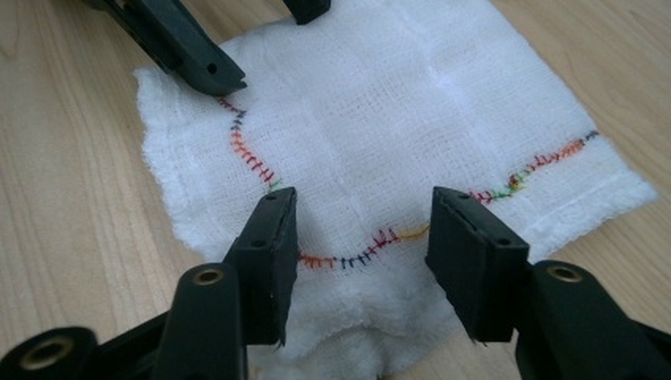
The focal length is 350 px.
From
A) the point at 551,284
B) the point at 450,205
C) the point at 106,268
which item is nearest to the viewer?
the point at 551,284

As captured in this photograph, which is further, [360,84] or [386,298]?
[360,84]

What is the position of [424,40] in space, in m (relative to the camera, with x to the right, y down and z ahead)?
(0.035, -0.058, 0.134)

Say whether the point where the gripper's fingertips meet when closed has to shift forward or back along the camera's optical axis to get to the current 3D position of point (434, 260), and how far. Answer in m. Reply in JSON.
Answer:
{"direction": "back", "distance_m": 0.022}

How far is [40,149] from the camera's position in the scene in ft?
0.418

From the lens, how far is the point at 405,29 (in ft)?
0.446

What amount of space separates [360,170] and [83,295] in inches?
3.76

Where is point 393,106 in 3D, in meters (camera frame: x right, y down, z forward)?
(0.022, -0.031, 0.127)

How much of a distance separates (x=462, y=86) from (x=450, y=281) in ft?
0.252

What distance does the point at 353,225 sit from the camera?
0.323 feet

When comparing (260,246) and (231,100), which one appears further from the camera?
(231,100)

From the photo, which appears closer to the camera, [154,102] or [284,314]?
[284,314]

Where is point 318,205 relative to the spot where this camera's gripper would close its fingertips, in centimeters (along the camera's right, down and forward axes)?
(-1.3, -0.2, -1.3)

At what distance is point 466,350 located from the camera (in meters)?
0.108

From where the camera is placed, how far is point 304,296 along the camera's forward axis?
90mm

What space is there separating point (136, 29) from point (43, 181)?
0.065 m

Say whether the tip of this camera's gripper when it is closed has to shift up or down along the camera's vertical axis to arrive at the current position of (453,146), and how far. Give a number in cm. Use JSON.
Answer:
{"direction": "up", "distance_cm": 2.0}

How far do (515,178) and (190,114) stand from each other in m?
0.105

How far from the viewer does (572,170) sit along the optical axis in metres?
0.110

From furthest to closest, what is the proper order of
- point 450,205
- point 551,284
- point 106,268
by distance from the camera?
point 106,268
point 450,205
point 551,284

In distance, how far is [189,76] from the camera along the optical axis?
0.393ft

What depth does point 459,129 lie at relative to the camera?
114 millimetres

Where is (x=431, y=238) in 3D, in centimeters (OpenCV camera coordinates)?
(2.6, 1.3, 9.2)

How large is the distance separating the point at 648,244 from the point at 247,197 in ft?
0.498

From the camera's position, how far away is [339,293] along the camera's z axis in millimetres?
90

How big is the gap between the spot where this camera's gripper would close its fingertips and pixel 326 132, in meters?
0.028
